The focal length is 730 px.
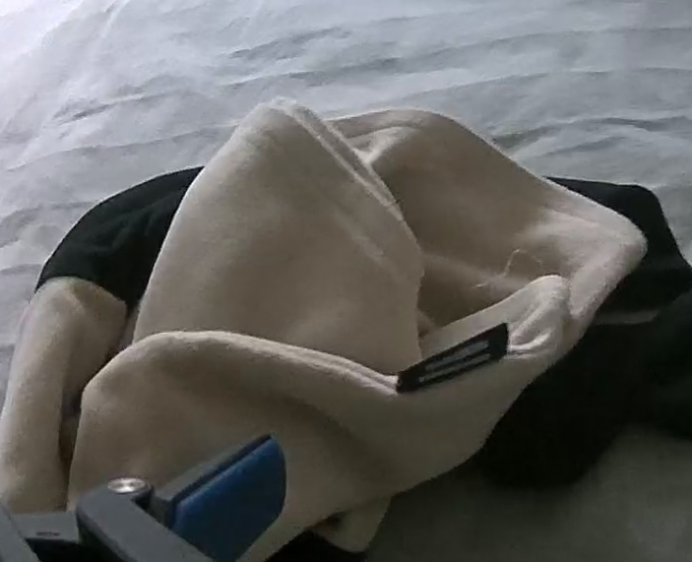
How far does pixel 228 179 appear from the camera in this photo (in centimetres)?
24.6

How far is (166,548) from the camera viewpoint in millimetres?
81

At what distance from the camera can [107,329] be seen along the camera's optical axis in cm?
23.6

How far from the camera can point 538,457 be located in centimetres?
22.7

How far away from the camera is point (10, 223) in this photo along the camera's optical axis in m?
0.442

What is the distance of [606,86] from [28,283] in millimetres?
354

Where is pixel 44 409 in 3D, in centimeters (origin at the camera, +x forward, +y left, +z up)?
(21.3, 9.5, -3.9)

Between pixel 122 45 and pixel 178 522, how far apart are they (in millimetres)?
602

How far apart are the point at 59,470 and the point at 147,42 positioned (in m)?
0.488

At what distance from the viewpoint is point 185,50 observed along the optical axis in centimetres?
57.3

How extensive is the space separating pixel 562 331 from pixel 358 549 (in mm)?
95

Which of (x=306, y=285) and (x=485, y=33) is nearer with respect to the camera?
(x=306, y=285)

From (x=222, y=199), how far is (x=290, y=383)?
0.076 m

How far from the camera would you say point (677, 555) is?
20.0 centimetres

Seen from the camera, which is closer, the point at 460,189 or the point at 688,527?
the point at 688,527

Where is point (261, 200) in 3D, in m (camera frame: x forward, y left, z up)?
(0.241, 0.028, 0.026)

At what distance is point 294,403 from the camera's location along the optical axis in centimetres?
19.9

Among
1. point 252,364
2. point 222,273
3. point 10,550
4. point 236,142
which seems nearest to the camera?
point 10,550

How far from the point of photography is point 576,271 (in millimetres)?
248

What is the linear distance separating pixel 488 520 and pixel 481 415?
0.041 m

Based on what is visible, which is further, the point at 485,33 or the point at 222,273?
the point at 485,33

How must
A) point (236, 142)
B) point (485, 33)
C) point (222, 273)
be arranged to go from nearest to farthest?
point (222, 273) → point (236, 142) → point (485, 33)

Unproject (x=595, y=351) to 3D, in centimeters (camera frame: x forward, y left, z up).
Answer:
(25.0, -8.8, -2.6)
